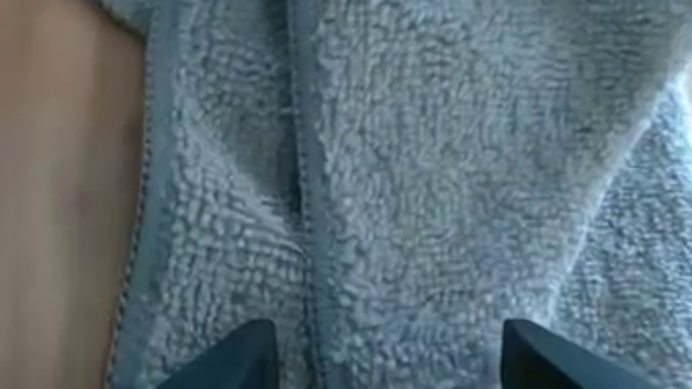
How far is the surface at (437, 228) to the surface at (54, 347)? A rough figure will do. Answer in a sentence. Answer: I'd say 7 cm.
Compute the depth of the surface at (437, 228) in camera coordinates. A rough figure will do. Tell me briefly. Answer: Depth: 12 cm.
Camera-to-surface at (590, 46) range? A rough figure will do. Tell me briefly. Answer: Around 14 cm.
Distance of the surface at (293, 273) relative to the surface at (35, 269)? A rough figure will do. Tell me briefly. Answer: Best guess: 4 cm.
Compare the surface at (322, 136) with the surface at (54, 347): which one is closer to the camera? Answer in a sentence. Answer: I'd say the surface at (54, 347).
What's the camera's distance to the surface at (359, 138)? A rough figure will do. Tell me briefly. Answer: 12 cm, roughly.
